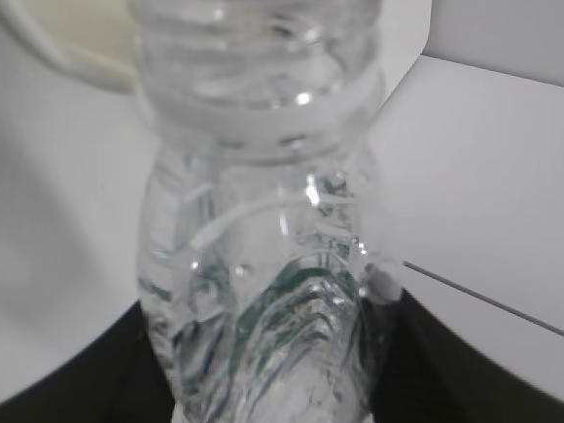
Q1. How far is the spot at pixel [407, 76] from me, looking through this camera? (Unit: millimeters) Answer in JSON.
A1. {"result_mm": 765}

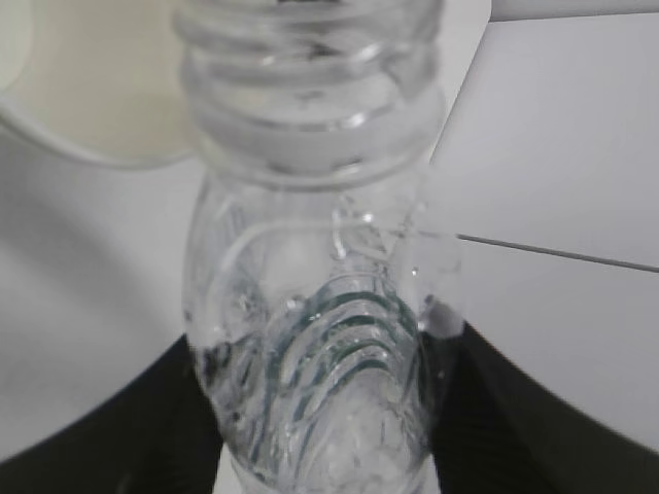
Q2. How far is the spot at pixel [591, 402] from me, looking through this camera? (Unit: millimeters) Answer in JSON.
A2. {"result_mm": 419}

